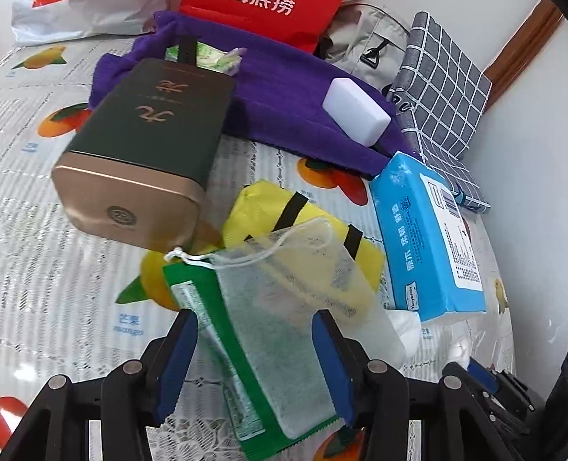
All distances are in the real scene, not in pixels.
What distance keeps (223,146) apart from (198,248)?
0.099 metres

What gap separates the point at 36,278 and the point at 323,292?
170 mm

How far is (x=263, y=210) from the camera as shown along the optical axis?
0.164 m

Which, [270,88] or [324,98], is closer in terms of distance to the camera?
[270,88]

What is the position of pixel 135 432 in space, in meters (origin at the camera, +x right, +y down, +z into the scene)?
(-0.034, 0.048, 0.043)

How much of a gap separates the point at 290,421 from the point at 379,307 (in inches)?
3.26

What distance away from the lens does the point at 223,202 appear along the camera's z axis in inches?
7.52

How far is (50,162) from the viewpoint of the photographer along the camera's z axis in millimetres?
140

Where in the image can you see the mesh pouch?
(286, 293)

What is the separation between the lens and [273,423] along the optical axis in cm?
10.7

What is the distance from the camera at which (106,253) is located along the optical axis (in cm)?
13.4

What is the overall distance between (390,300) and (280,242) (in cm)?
13.1

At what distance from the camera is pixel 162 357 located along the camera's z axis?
7.4 cm

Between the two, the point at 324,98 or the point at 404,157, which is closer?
the point at 404,157

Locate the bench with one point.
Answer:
[21,250]

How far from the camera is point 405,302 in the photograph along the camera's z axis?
0.670 feet

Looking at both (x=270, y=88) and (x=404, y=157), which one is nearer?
(x=404, y=157)

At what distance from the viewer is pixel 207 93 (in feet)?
0.488

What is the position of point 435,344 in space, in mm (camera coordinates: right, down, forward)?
(152, 108, 216)
